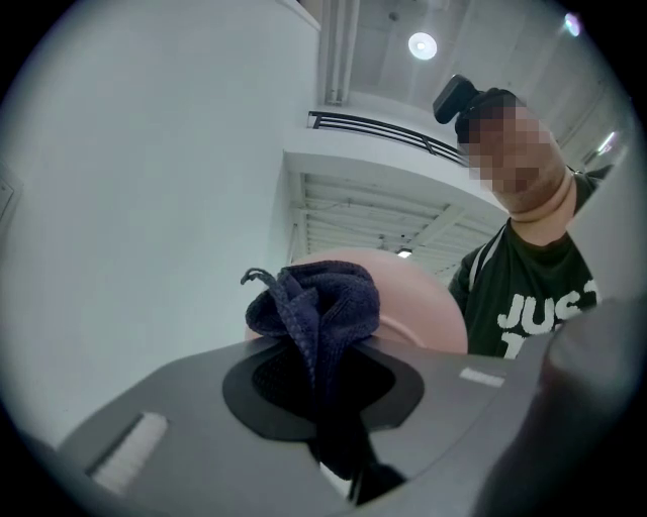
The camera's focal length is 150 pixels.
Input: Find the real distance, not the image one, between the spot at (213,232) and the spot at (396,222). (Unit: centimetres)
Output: 227 cm
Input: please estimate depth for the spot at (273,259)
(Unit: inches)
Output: 53 in
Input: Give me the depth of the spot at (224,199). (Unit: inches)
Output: 21 in
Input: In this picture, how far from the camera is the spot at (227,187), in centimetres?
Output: 53 cm
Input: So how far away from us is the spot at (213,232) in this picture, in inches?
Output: 20 in
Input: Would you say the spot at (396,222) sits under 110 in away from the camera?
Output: yep
